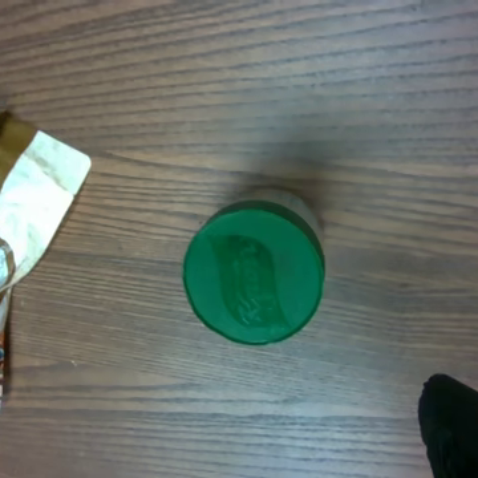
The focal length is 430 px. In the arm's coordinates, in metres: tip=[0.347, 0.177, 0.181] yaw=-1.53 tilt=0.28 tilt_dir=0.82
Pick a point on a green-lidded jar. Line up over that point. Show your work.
Green-lidded jar: at (254, 256)
Going straight down, the gripper lands at: (260, 264)
Offset right in the image ≈ -0.003 m
Offset up in the image ≈ 0.003 m
Image right, in the arm's axes = (cos(yaw), sin(yaw)) = (cos(-1.53), sin(-1.53)) = (0.041, -0.999)
Image up, in the arm's axes = (-sin(yaw), cos(yaw)) = (0.999, 0.041)
Move = offset right × image right + offset up × image up = -0.003 × (0.041, -0.999) + 0.003 × (0.999, 0.041) = (0.003, 0.003) m
Target = tip + move = (0.347, 0.177) + (0.003, 0.003) = (0.350, 0.180) m
Distance to move = √(0.003² + 0.003²) = 0.004 m
Already lined up (within 0.02 m)? 0.004 < 0.02, so yes
